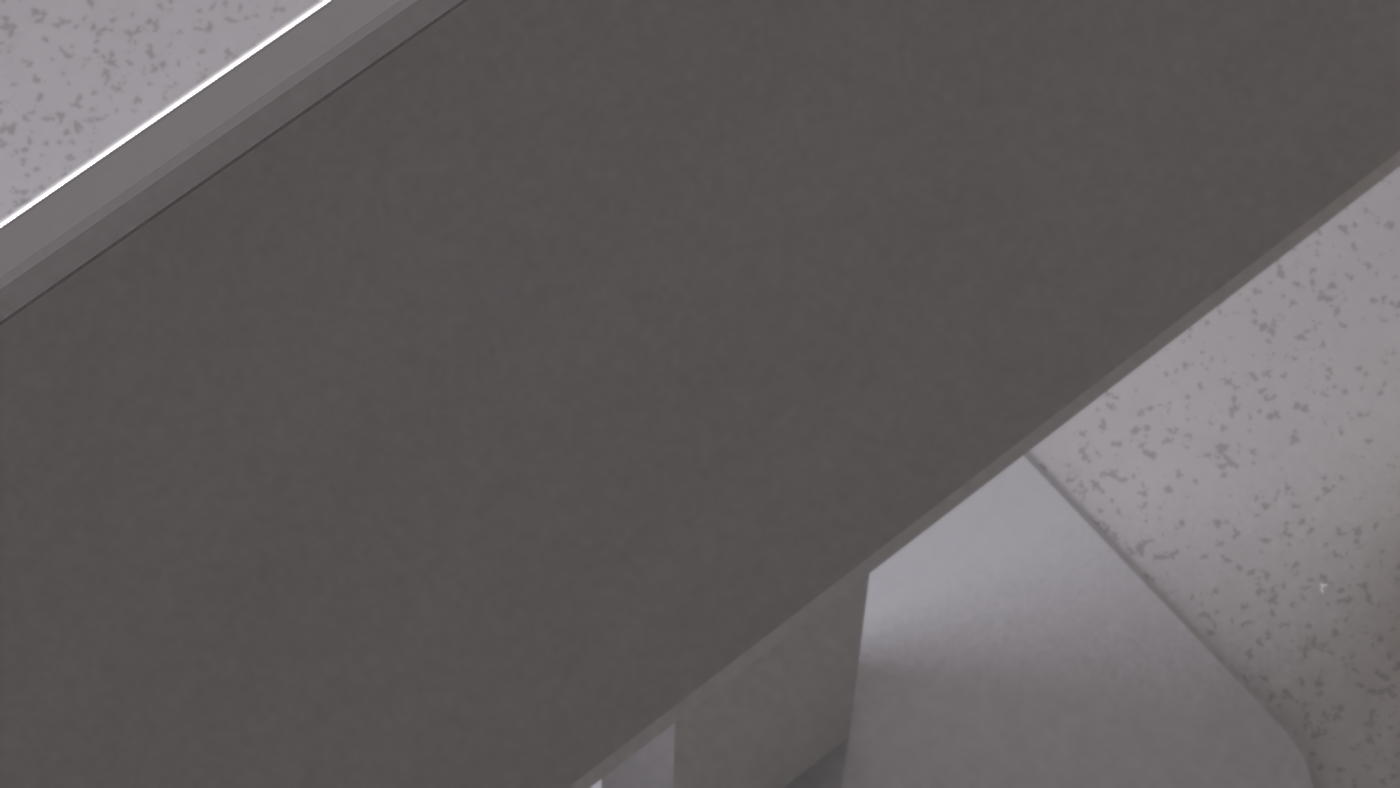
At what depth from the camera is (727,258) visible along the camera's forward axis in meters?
0.788

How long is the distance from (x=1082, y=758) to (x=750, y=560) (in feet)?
0.668

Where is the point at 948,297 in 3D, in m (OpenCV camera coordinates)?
(0.047, -0.018, 0.880)

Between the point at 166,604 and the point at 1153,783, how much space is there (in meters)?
0.411

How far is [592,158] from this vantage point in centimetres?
71.8

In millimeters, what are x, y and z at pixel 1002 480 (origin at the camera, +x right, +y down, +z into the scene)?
(73, 21, 1127)

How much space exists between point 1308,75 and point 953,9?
17.5 centimetres

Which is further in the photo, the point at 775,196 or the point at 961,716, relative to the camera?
the point at 961,716

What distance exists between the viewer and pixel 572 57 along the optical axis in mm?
686

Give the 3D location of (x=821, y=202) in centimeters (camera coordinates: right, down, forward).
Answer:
(2.1, -3.3, 79.8)

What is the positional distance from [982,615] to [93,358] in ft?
1.600

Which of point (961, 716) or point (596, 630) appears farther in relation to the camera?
point (961, 716)

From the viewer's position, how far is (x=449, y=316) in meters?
0.725

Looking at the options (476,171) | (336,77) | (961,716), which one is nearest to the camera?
(336,77)

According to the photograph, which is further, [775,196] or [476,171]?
[775,196]

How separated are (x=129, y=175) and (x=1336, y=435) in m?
0.571

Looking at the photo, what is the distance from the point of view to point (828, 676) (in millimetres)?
1048

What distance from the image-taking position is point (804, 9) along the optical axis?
2.400 feet

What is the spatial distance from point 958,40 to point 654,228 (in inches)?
2.67

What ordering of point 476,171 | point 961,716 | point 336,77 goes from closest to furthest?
point 336,77, point 476,171, point 961,716

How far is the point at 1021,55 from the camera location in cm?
81.2

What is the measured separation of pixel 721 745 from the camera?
1.031 m

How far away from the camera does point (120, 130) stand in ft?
3.860
